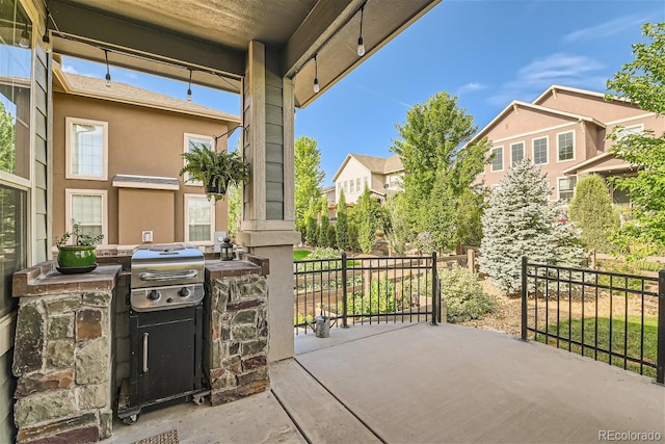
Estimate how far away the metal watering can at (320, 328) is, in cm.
352.5
